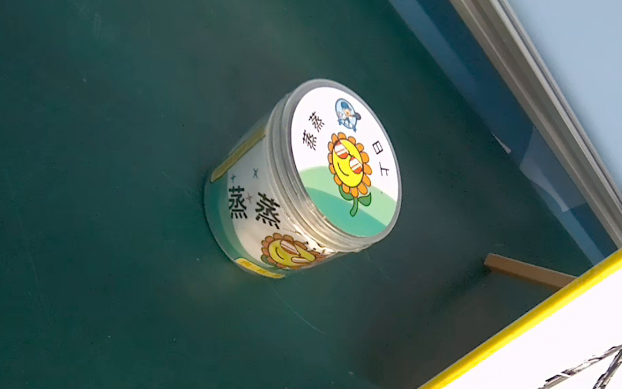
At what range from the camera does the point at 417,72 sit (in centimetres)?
47.6

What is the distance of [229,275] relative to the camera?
278 mm

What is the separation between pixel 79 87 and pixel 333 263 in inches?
6.79

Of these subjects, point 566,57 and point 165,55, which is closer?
point 165,55

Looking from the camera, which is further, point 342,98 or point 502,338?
point 342,98

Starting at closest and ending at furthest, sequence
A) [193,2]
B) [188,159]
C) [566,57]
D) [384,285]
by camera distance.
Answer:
[188,159]
[193,2]
[384,285]
[566,57]

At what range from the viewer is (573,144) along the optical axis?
498mm

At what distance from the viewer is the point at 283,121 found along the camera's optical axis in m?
0.227

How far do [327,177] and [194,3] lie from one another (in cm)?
15.8

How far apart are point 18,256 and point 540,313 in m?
0.243

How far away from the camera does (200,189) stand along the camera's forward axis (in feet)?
0.937

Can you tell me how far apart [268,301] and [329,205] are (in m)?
0.092

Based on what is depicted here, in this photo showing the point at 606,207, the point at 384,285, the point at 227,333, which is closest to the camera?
the point at 227,333

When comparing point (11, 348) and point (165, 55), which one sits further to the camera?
point (165, 55)

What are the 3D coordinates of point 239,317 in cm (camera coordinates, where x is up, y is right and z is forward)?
(-7.1, -4.1, 27.2)

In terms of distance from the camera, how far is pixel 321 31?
397 mm

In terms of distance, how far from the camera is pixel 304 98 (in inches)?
9.34

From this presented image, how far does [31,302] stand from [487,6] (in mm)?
392

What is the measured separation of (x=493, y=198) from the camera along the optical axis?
1.657 ft

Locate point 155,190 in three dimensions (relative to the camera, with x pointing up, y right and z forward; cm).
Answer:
(-0.2, -8.2, 26.9)

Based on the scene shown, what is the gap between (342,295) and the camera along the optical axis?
0.325 meters

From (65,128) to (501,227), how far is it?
1.389 ft

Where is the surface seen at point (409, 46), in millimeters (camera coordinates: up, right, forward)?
(133, 102, 481)
